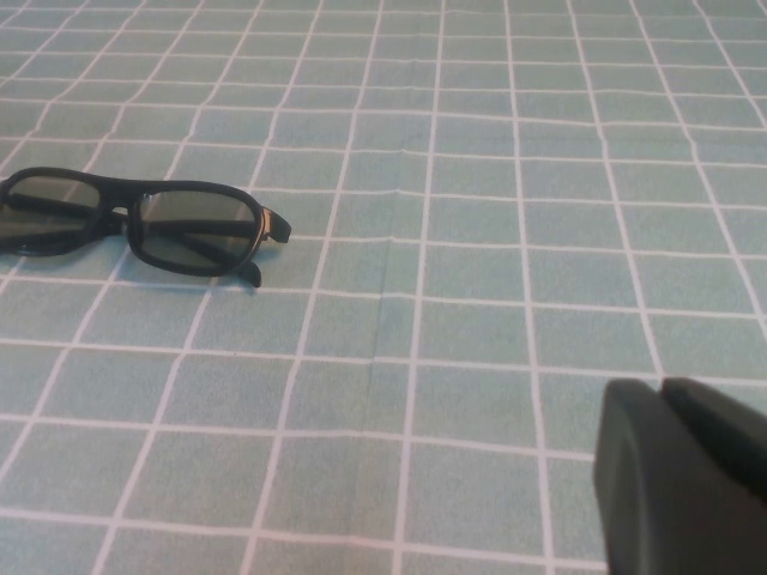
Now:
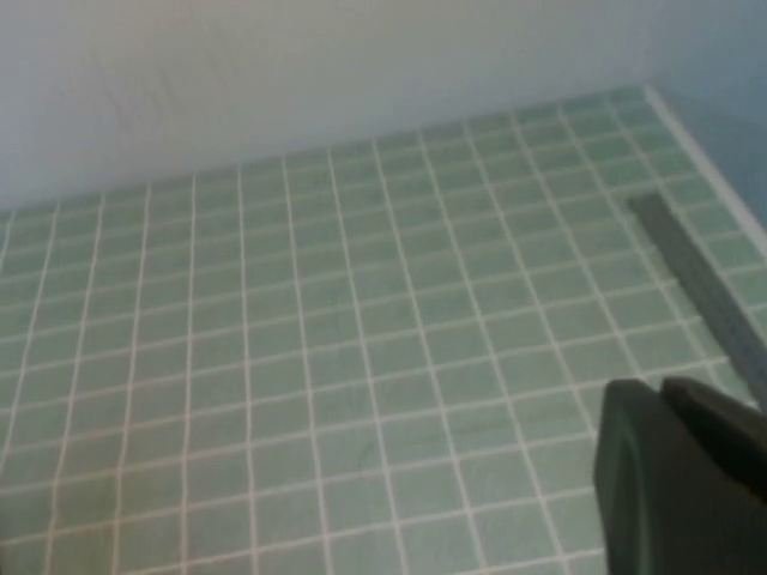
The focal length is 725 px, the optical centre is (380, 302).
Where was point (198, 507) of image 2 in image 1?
[208, 141]
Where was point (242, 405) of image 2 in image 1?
[286, 82]
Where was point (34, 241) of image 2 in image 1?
out of view
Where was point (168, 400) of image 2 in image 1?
[205, 67]
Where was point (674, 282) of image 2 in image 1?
out of view
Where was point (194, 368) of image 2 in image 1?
[243, 51]
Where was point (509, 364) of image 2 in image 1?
[610, 97]
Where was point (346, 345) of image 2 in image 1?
[420, 60]
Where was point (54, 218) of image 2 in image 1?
out of view
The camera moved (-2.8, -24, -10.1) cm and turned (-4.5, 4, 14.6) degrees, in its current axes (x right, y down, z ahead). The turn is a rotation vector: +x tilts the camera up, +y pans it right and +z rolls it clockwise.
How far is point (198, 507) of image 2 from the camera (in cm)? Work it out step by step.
In image 1: (208, 141)
Lens distortion: small
With the camera's turn undone = (208, 141) rotated by (4.5, -4, -14.6) degrees = (106, 134)
Disparity in y = 134 − 507 = -373 px
Pixels from centre = 134 − 302 = -168 px
Depth = (focal length × move down − pixels from centre × move ahead) / disparity = (725 × (-24) − (-168) × (-10.1)) / (-373) = (-17400 − 1696.8) / (-373) = -19096.8 / (-373) = 51.2 cm
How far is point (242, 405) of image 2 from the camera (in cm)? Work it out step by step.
In image 1: (286, 82)
Lens distortion: small
With the camera's turn undone = (286, 82) rotated by (4.5, -4, -14.6) degrees = (169, 54)
Disparity in y = 54 − 405 = -351 px
Pixels from centre = 54 − 302 = -248 px
Depth = (focal length × move down − pixels from centre × move ahead) / disparity = (725 × (-24) − (-248) × (-10.1)) / (-351) = (-17400 − 2504.8) / (-351) = -19904.8 / (-351) = 56.7 cm
